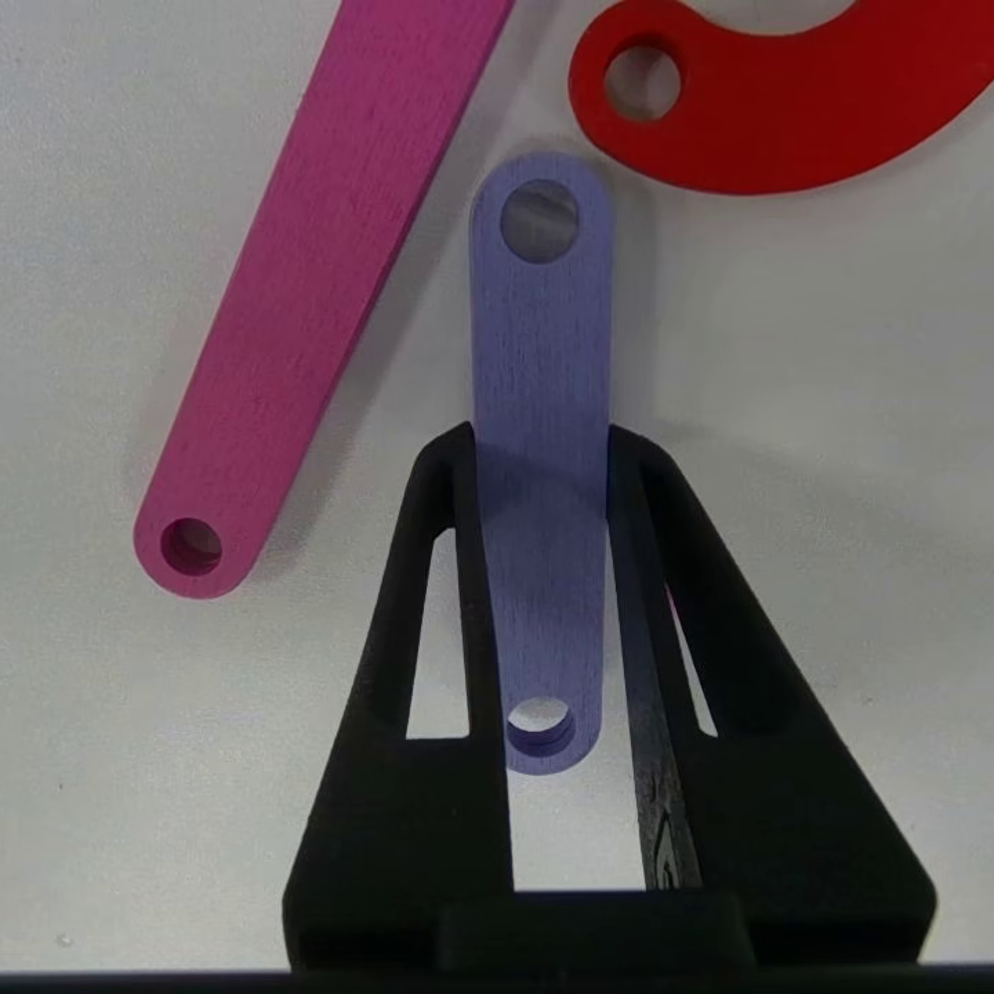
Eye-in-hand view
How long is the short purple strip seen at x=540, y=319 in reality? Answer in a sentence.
The true length of the short purple strip seen at x=540, y=319, not its pixel size, is 3.3 inches.
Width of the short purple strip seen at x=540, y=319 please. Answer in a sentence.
A grasp on the short purple strip seen at x=540, y=319 requires a jaw opening of about 0.6 inches.
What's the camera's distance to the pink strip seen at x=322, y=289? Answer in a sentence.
The depth at the pink strip seen at x=322, y=289 is 4.7 inches.
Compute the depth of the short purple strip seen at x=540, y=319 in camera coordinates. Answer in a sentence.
The camera is separated from the short purple strip seen at x=540, y=319 by 4.3 inches.
